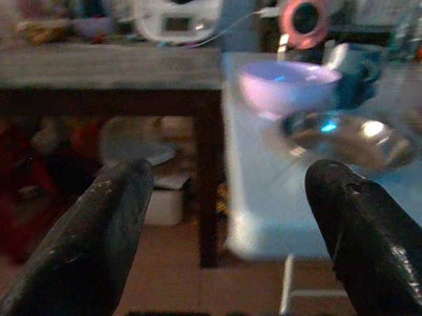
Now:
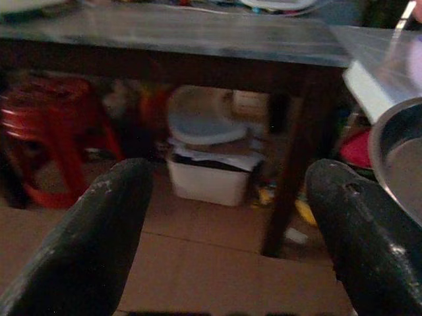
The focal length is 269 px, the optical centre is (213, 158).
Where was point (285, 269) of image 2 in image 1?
[225, 276]
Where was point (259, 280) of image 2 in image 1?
[201, 291]
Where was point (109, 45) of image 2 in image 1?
[16, 83]
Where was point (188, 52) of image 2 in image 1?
[93, 84]
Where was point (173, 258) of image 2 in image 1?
hidden
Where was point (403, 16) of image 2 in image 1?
[281, 43]
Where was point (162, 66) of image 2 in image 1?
[71, 98]
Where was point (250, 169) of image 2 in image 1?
[181, 187]
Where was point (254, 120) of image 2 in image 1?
[183, 141]
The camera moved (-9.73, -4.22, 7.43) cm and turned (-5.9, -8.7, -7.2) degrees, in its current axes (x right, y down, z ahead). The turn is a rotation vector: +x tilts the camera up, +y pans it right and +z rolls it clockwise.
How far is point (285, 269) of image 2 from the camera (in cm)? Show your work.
In image 1: (225, 276)
Lens distortion: small
Corrected for the turn = (225, 276) rotated by (5.9, 8.7, 7.2) degrees = (252, 249)
Shift in x = 252 - 285 = -33 px
Pixels from centre = 252 - 213 = 39 px
Depth = (focal length * move right - pixels from centre * move ahead) / shift = (269 * (-9.73) - 39 * 7.43) / (-33) = (-2617.37 - 289.77) / (-33) = -2907.14 / (-33) = 88.1 cm
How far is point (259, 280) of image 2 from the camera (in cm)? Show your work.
In image 1: (201, 291)
Lens distortion: small
Corrected for the turn = (201, 291) rotated by (5.9, 8.7, 7.2) degrees = (227, 258)
Shift in x = 227 - 259 = -32 px
Pixels from centre = 227 - 213 = 14 px
Depth = (focal length * move right - pixels from centre * move ahead) / shift = (269 * (-9.73) - 14 * 7.43) / (-32) = (-2617.37 - 104.02) / (-32) = -2721.39 / (-32) = 85.0 cm
